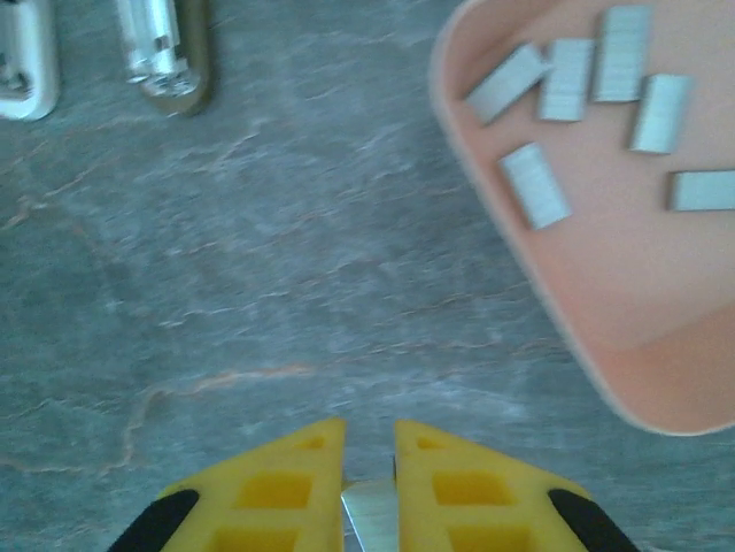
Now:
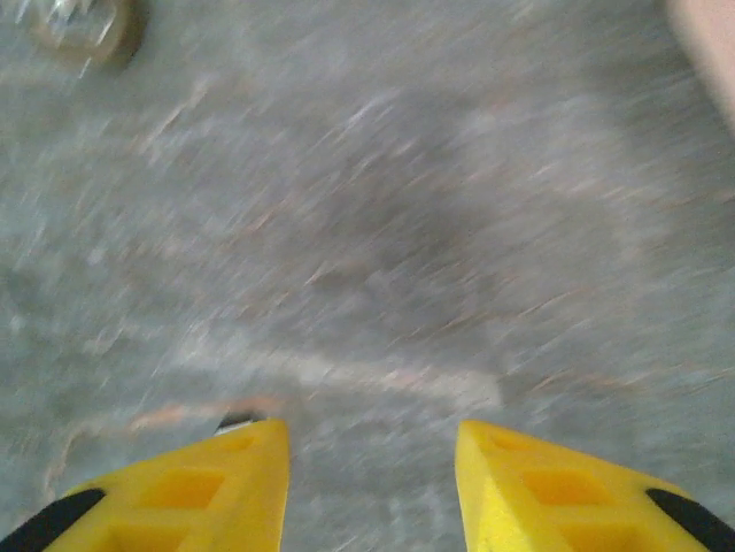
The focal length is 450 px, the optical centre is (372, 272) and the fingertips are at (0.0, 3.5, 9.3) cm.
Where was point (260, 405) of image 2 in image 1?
[297, 371]
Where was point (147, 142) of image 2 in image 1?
[216, 165]
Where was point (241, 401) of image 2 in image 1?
[282, 368]
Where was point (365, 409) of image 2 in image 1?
[380, 372]
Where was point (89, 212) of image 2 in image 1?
[170, 218]
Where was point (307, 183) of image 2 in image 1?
[333, 194]
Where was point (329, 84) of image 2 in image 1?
[349, 121]
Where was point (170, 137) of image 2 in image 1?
[233, 161]
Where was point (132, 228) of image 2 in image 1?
[202, 230]
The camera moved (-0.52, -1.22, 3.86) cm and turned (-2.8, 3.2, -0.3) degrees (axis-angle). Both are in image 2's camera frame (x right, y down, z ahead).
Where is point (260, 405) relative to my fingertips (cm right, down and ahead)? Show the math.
Match in image 1: (297, 371)
Lens distortion: small
With the camera's turn undone = (297, 371) rotated by (2.8, -3.2, 0.3) degrees = (271, 349)
Shift in y = 349 - 405 = -56 px
Pixels from centre = 349 - 272 = 77 px
Depth = (focal length × move down - pixels from centre × move ahead) / shift = (450 × (-1.22) - 77 × 3.86) / (-56) = (-549 - 297.22) / (-56) = -846.22 / (-56) = 15.1 cm
Right of the camera = (x - centre x) × depth / focal length = (260 - 372) × 15.1 / 450 = -3.8 cm
Down from the camera = (y - centre y) × depth / focal length = (405 - 272) × 15.1 / 450 = 4.5 cm
Offset = (right, down, depth) - fingertips = (-3.8, 4.5, 15.1) - (0.0, 3.5, 9.3) = (-3.8, 1.0, 5.8) cm
Between the fingers? no
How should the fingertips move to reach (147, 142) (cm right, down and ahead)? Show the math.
Match in image 1: (216, 165)
Lens distortion: small
With the camera's turn undone = (216, 165) rotated by (2.8, -3.2, 0.3) degrees = (186, 138)
Shift in x = 186 - 147 = 39 px
Pixels from centre = 186 - 372 = -186 px
Depth = (focal length × move right - pixels from centre × move ahead) / shift = (450 × (-0.52) - (-186) × 3.86) / 39 = (-234 - (-717.96)) / 39 = 483.96 / 39 = 12.4 cm
Right of the camera = (x - centre x) × depth / focal length = (147 - 372) × 12.4 / 450 = -6.2 cm
Down from the camera = (y - centre y) × depth / focal length = (142 - 272) × 12.4 / 450 = -3.6 cm
Offset = (right, down, depth) - fingertips = (-6.2, -3.6, 12.4) - (0.0, 3.5, 9.3) = (-6.2, -7.1, 3.1) cm
Between the fingers? no
